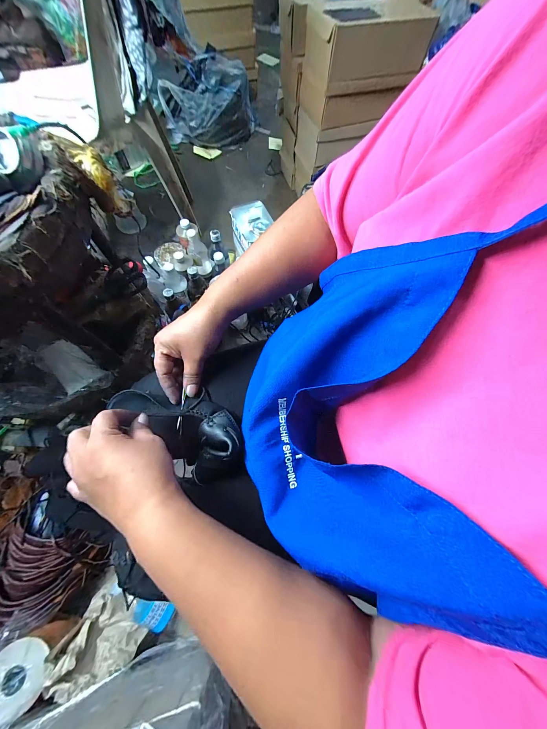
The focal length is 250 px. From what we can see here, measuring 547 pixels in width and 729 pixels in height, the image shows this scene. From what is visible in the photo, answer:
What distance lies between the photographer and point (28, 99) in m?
0.68

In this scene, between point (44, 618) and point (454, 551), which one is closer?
point (454, 551)

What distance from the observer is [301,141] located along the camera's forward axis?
37.11 inches

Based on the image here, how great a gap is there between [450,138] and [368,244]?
0.218ft

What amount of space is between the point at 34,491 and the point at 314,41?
1.35 m

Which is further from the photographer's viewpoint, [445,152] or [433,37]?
[433,37]

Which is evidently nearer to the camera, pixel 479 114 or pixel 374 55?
pixel 479 114

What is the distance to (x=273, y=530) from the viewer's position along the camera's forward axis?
203 millimetres

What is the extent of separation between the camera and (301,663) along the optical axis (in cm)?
15.6

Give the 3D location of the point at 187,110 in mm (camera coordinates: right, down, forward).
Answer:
(-370, -1089, 1080)

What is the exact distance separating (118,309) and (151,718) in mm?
625

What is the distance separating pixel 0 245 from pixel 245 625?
425mm

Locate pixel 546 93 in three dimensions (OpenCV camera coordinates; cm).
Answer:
(11.8, -11.7, 10.8)

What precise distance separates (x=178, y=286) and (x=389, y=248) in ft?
2.49

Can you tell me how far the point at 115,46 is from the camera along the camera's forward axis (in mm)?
563

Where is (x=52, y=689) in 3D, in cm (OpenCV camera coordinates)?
(-36.6, 54.0, 41.7)

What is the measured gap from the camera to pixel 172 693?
357 mm

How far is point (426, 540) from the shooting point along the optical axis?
133mm

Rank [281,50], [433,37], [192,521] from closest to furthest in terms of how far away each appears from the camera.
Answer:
[192,521], [433,37], [281,50]

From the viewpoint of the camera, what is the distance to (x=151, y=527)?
0.20m

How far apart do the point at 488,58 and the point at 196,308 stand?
0.924 feet

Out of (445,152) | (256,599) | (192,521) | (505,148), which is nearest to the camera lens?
(505,148)

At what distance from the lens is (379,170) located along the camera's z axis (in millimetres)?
200
